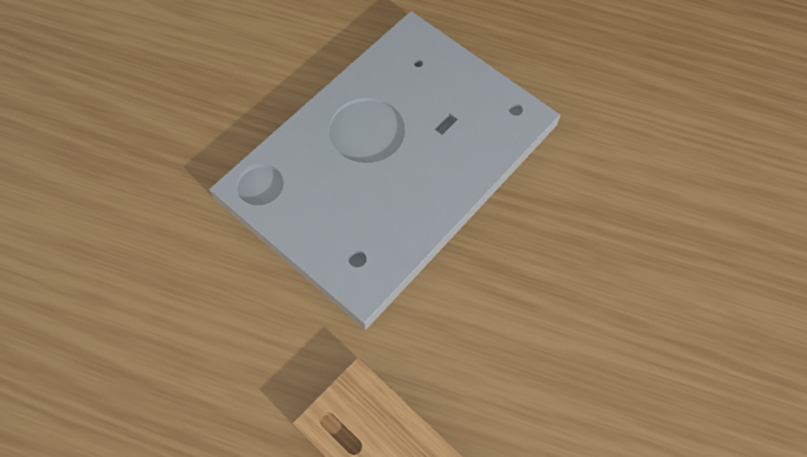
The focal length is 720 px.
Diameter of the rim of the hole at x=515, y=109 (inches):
0.4
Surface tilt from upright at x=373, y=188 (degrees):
90
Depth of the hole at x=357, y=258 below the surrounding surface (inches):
0.3
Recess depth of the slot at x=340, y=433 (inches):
0.3
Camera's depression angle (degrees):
65
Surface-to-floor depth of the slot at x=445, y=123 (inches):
0.3
